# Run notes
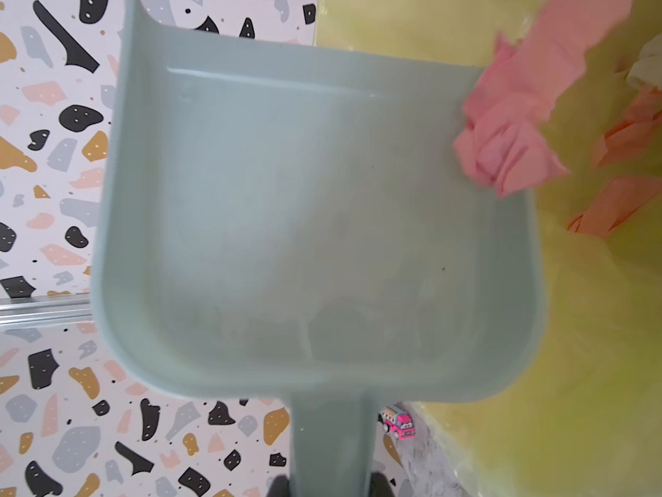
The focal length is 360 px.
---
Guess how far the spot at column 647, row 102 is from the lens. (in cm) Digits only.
24.4
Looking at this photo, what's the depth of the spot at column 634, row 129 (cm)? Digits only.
26.1
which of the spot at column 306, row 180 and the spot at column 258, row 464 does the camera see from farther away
spot at column 258, row 464
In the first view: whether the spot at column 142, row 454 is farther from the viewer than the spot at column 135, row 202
Yep.
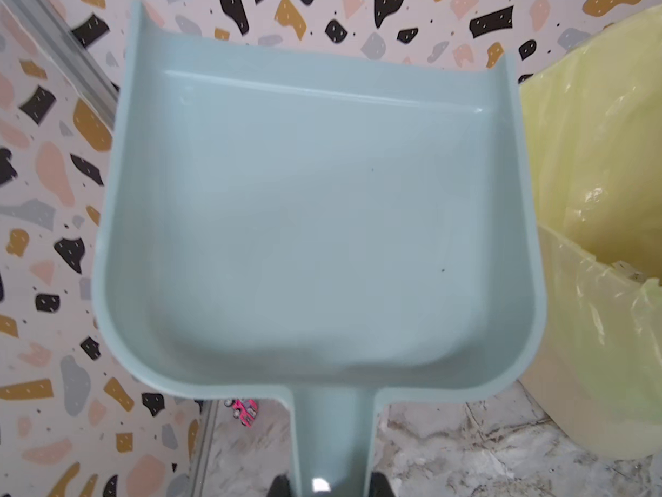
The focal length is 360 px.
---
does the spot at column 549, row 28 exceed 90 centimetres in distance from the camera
Nope.
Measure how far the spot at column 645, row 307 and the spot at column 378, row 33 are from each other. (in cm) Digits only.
46.8
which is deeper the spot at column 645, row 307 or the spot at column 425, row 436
spot at column 425, row 436
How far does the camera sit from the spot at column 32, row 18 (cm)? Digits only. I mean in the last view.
46.9
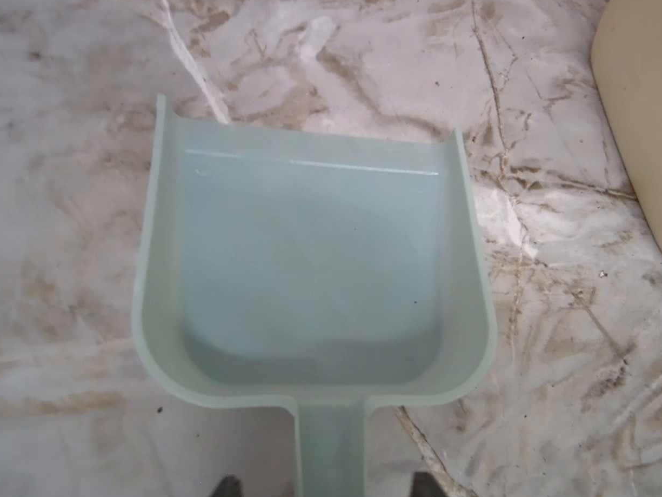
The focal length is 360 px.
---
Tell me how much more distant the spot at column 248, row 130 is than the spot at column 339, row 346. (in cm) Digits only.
2.8
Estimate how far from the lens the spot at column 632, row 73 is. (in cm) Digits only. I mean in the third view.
18.7
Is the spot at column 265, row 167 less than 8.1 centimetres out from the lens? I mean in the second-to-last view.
Nope.
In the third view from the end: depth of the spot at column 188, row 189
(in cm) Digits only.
11.6
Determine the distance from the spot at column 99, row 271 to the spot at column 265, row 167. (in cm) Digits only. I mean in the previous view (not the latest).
6.0
